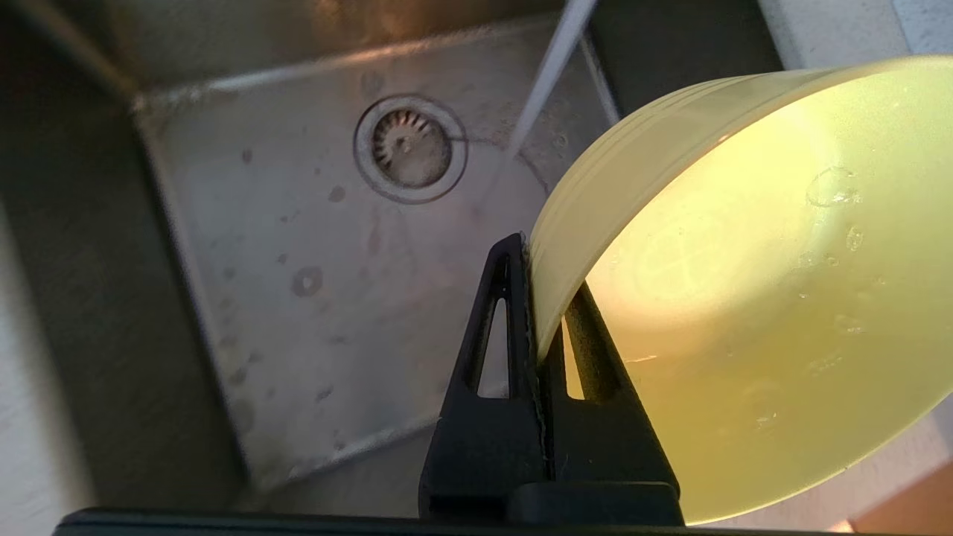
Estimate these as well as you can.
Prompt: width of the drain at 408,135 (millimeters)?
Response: My estimate is 119 millimetres.

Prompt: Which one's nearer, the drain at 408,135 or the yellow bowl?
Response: The yellow bowl is nearer the lens.

